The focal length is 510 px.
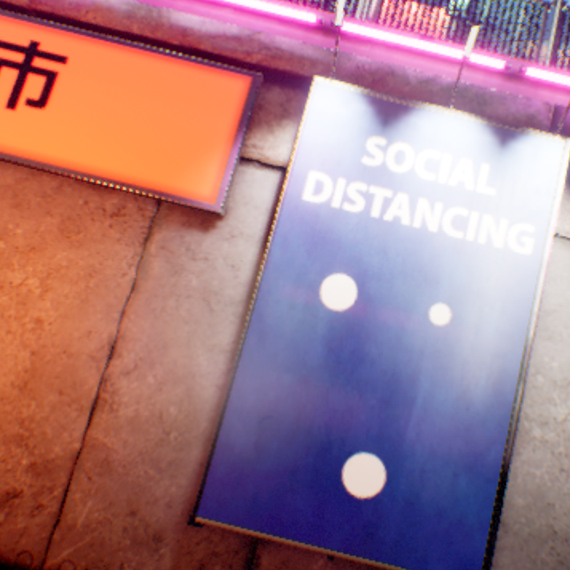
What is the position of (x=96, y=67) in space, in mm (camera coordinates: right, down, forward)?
(-2072, -2463, 5988)

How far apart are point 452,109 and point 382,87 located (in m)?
0.83

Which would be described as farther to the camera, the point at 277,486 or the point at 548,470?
the point at 548,470

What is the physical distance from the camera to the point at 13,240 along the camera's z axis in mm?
6092

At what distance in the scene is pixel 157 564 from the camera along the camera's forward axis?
5.60 metres

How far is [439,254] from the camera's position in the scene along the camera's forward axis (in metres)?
4.83

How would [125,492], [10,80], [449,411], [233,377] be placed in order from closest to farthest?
[449,411] < [233,377] < [125,492] < [10,80]

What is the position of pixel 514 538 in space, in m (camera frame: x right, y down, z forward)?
(2.39, 2.61, 5.16)

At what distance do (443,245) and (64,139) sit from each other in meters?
4.26

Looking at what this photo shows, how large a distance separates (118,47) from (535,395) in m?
6.04

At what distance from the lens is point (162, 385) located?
574cm

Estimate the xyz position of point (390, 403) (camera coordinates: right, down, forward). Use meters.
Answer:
(1.01, 1.10, 4.78)

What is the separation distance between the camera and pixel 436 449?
4.69 m

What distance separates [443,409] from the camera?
471 cm

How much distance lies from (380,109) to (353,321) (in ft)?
7.12

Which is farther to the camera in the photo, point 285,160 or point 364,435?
point 285,160

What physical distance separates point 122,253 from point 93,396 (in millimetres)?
1532

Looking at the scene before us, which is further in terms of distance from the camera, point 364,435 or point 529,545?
point 529,545

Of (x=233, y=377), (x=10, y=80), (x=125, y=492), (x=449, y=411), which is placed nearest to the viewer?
(x=449, y=411)

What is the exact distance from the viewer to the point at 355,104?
5.06 metres

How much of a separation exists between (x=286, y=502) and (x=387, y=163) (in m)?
3.33

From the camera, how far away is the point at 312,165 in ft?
16.6

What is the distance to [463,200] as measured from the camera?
4839mm
